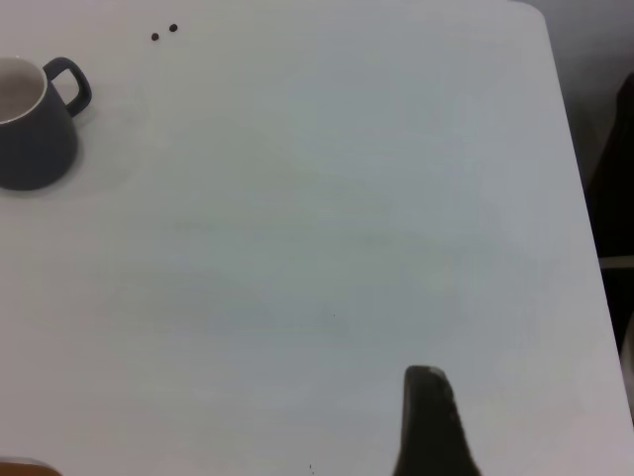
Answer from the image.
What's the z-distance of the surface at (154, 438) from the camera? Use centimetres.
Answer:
approx. 43.9 cm
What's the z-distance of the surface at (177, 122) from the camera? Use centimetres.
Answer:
approx. 58.5 cm
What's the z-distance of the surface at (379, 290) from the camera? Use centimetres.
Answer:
approx. 50.5 cm
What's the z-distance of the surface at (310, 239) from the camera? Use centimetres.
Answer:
approx. 52.7 cm
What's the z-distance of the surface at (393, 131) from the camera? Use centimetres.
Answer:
approx. 59.1 cm
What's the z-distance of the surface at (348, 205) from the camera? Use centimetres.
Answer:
approx. 54.5 cm
